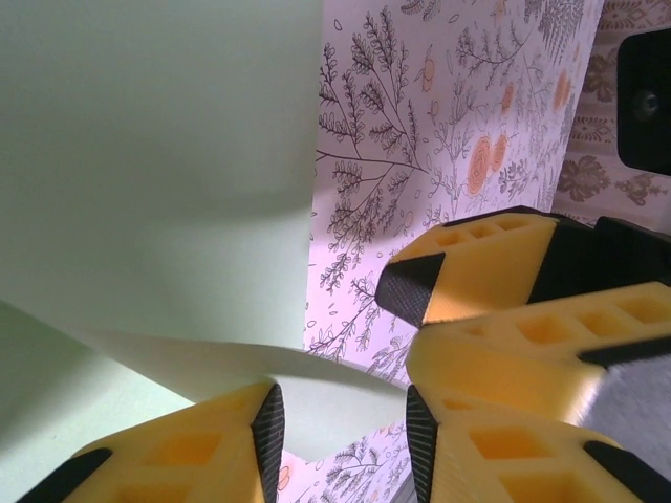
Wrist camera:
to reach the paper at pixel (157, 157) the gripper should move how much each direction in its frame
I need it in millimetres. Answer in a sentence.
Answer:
Head 43mm to the left, 51mm up and 22mm forward.
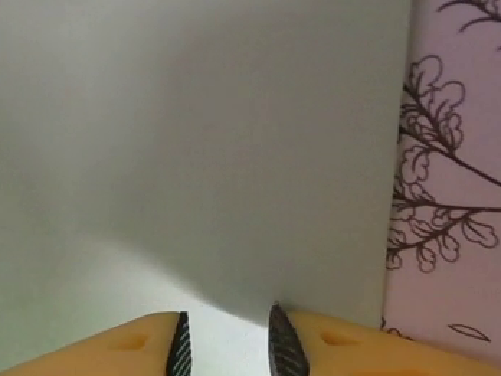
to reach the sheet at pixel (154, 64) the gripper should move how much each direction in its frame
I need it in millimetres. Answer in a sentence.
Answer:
Head 13mm to the left, 43mm up and 14mm forward.
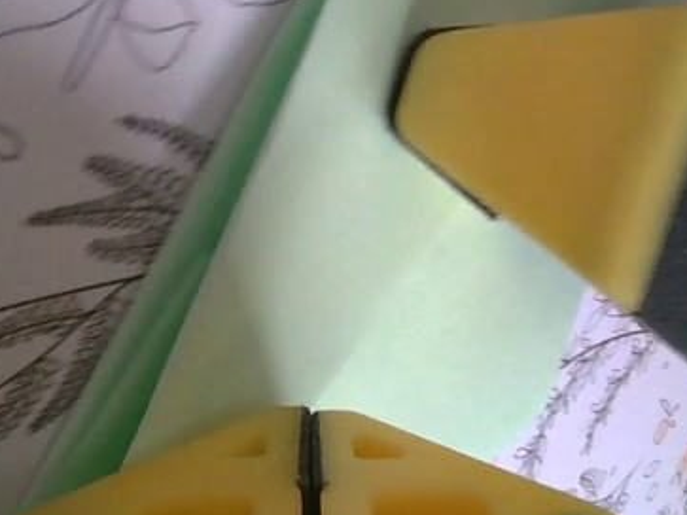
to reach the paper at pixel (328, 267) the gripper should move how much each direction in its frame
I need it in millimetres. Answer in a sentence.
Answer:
Head 3mm to the right, 15mm up and 18mm forward.
